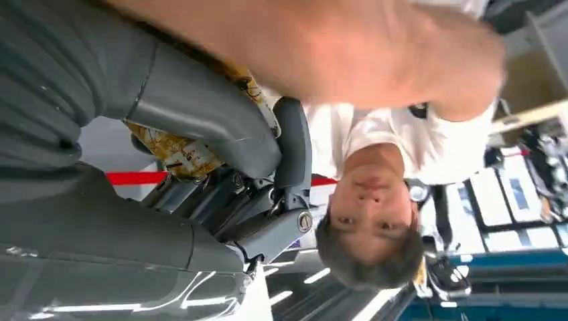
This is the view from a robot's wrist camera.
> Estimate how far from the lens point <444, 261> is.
about 170 centimeters
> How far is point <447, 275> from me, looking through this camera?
about 166 centimeters
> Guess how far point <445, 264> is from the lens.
about 169 centimeters
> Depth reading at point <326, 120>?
about 57 centimeters
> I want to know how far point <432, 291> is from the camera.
about 171 centimeters
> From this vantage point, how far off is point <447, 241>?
about 154 centimeters
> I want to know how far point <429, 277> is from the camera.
about 170 centimeters
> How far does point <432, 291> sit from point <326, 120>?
about 163 centimeters
